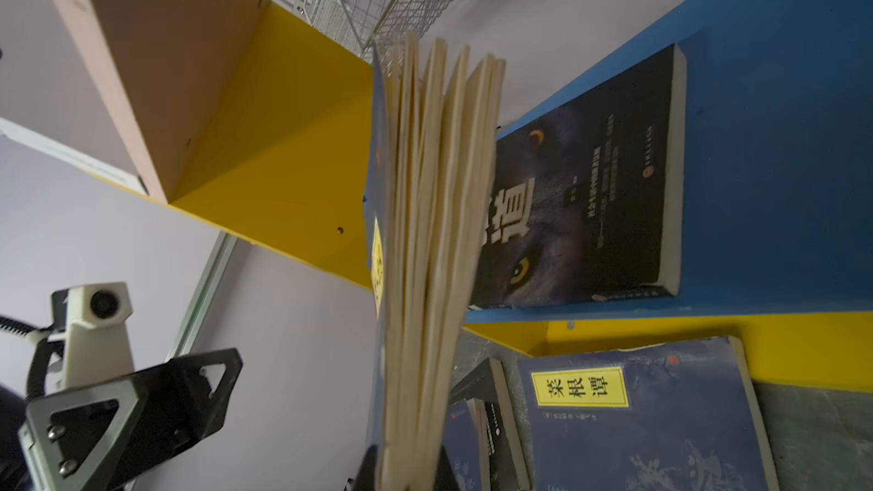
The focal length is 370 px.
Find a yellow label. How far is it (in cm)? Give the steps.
Position in the image: (592, 386)
Edges: (535, 393), (624, 386)
Apparent size = √((624 - 535)² + (393 - 386)²) = 89 px
Actual size ≈ 8.5 cm
Depth = focal length · actual size / apparent size = 370 · 8.5 / 89 = 35.3 cm
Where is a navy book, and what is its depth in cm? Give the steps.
Position in the image: (655, 464)
Edges: (537, 487), (771, 455)
Apparent size = √((771 - 537)² + (487 - 455)²) = 236 px
Actual size ≈ 18.6 cm
Depth = focal length · actual size / apparent size = 370 · 18.6 / 236 = 29.2 cm
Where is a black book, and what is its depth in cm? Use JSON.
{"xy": [482, 386], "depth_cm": 47.7}
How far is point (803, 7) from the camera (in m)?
0.178
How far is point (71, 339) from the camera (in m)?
0.260
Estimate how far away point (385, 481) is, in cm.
6.9
